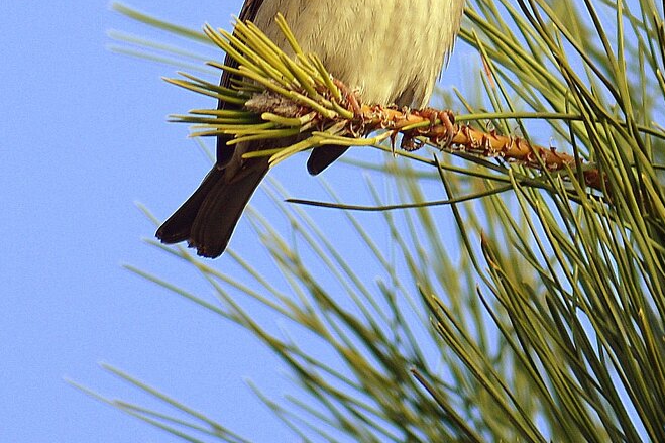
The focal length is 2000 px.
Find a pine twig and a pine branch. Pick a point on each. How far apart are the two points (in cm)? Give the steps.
Pine twig: at (418, 132), depth ≈ 53.5 cm
Pine branch: at (339, 110), depth ≈ 51.9 cm
Difference across the image ≈ 2.1 cm
Depth difference = 53.5 − 51.9 = 1.6 cm
Straight-line distance = √(difference across the image² + depth difference²) = √(2.1² + 1.6²) = 2.6 cm
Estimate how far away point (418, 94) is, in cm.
73.2
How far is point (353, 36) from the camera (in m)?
0.703
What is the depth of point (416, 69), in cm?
71.3
